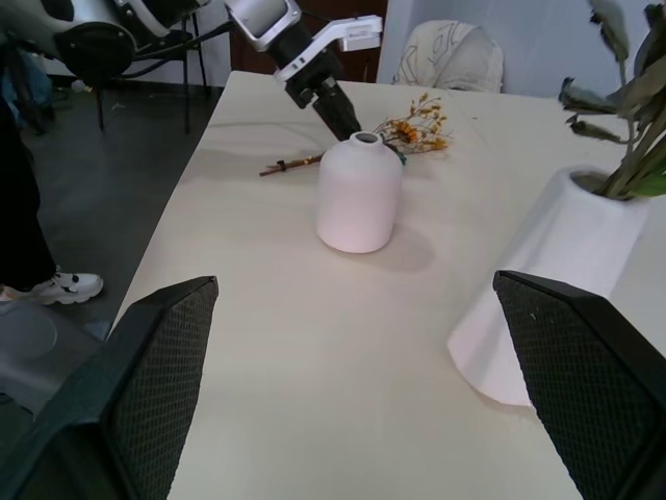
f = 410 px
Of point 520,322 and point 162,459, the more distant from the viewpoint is point 520,322.
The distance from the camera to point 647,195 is seven inches.
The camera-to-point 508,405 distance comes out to ten inches.
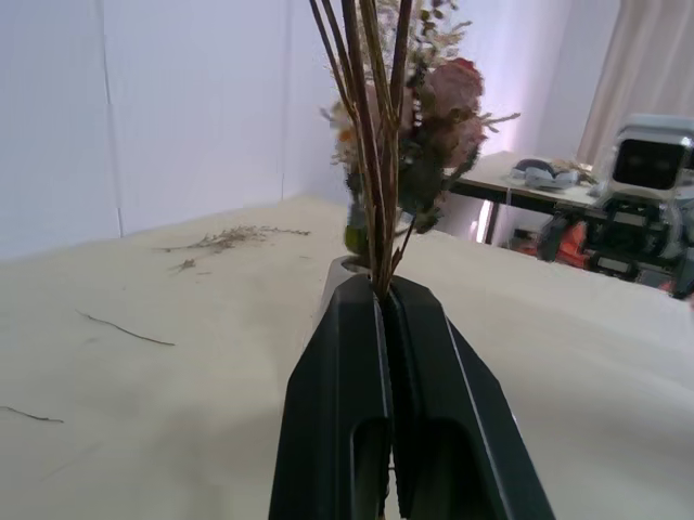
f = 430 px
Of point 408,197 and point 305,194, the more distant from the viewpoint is point 305,194.
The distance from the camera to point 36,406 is twelve inches.
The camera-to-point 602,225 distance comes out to twelve inches.
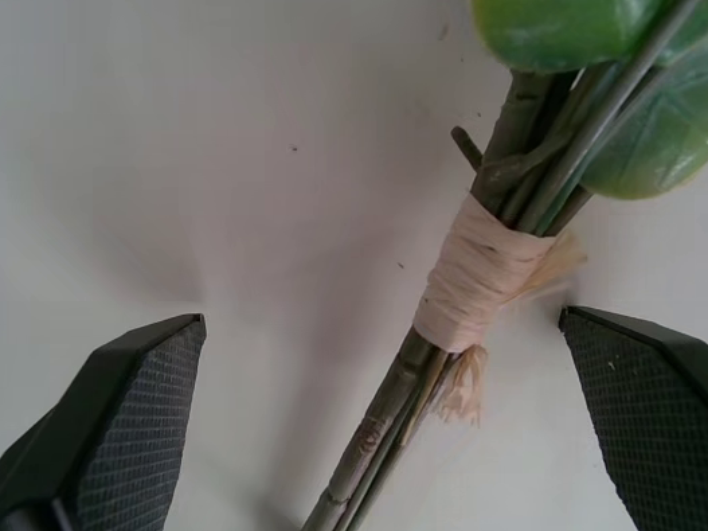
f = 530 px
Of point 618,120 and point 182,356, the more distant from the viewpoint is point 182,356.
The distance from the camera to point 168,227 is four inches.
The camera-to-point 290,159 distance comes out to four inches.
